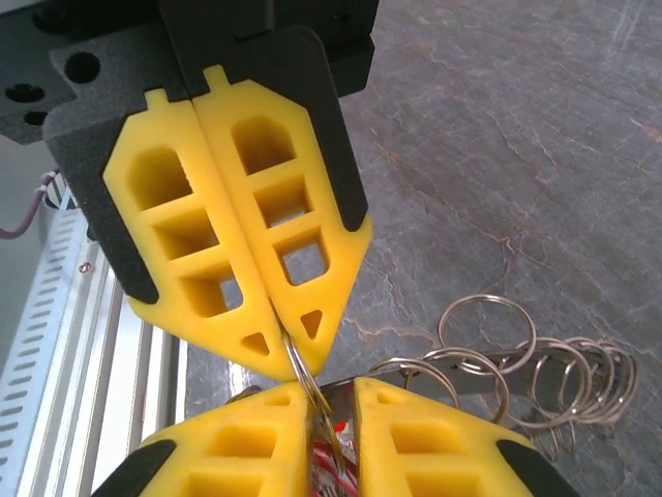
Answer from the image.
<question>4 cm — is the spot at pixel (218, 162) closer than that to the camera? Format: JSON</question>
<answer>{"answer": false}</answer>
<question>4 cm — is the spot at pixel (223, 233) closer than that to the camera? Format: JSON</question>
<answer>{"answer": false}</answer>
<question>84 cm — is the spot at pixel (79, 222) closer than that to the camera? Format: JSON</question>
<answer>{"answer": true}</answer>
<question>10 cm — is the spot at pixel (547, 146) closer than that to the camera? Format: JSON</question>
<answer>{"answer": false}</answer>
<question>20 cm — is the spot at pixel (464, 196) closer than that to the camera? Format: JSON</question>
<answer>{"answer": false}</answer>
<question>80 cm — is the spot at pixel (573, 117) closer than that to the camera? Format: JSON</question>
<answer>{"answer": true}</answer>
